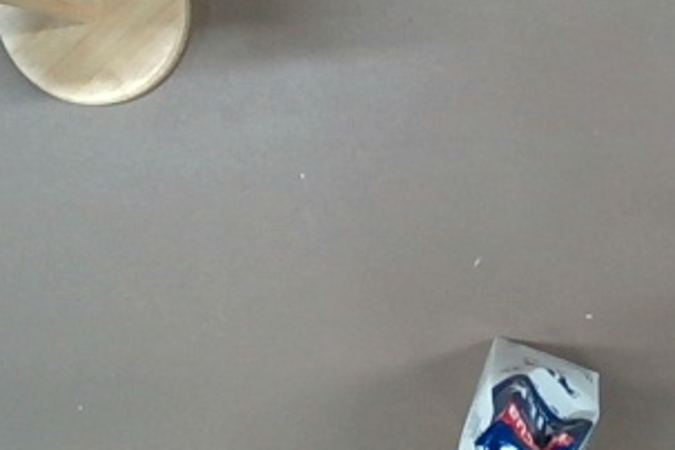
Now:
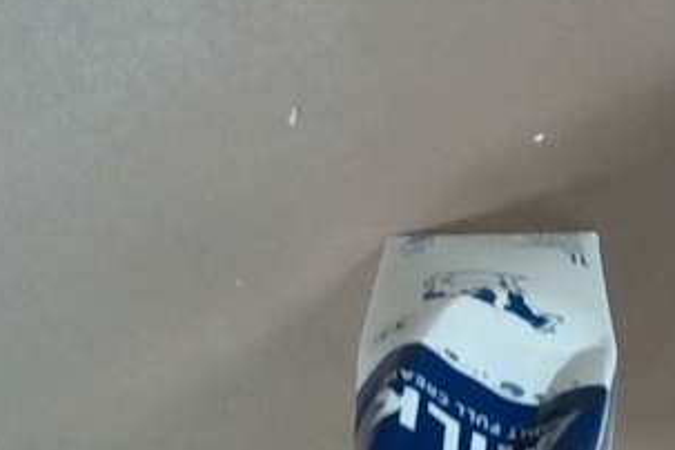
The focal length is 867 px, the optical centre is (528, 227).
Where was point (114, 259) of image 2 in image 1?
[357, 296]
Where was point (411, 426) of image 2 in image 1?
[524, 399]
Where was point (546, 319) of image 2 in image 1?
[574, 393]
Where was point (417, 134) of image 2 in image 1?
[531, 292]
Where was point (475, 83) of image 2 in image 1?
[569, 279]
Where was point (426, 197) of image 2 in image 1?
[523, 324]
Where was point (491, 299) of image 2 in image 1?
[553, 374]
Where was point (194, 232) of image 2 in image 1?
[403, 298]
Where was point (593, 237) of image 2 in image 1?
[597, 375]
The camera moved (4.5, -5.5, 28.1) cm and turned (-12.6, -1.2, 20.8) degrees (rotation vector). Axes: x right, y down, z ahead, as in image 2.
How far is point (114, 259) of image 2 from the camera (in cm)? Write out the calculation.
Same point in image 1: (357, 296)
Lens distortion: small
With the camera's turn undone = (357, 296) rotated by (12.6, 1.2, -20.8) degrees = (377, 162)
Shift in x = 377 - 114 = 263 px
Pixels from centre = 377 - 528 = -151 px
Depth = (focal length * move right - pixels from centre * move ahead) / shift = (867 * 4.5 - (-151) * 28.1) / 263 = (3901.5 - (-4243.1)) / 263 = 8144.6 / 263 = 31.0 cm
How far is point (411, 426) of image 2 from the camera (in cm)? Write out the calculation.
Same point in image 1: (524, 399)
Lens distortion: small
With the camera's turn undone = (524, 399) rotated by (12.6, 1.2, -20.8) degrees = (568, 197)
Shift in y = 197 - 426 = -229 px
Pixels from centre = 197 - 227 = -30 px
Depth = (focal length * move down - pixels from centre * move ahead) / shift = (867 * (-5.5) - (-30) * 28.1) / (-229) = (-4768.5 - (-843)) / (-229) = -3925.5 / (-229) = 17.1 cm
